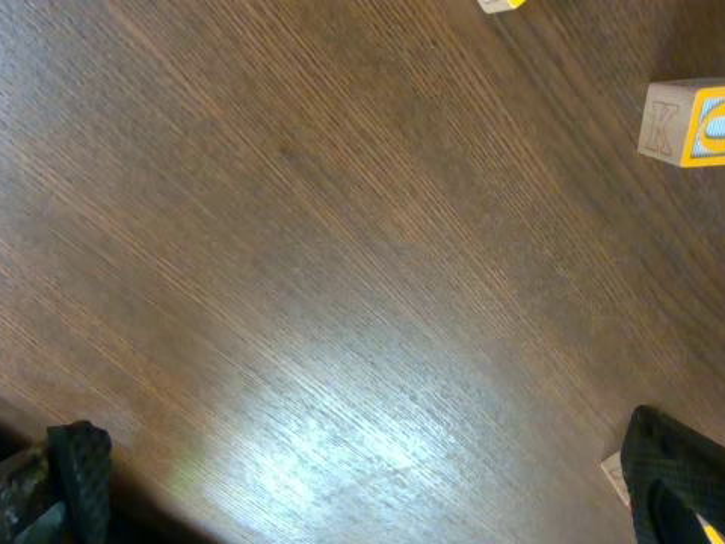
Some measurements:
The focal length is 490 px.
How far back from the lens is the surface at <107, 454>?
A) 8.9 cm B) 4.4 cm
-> A)
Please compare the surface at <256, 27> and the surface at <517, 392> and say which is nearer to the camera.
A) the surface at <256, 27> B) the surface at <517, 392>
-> A)
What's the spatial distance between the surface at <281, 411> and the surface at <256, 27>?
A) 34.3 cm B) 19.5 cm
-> B)
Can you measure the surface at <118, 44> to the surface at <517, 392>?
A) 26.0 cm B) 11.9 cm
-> A)
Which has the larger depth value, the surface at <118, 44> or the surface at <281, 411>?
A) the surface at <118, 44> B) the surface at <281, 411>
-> B)
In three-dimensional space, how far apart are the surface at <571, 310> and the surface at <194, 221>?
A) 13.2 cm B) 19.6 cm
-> B)
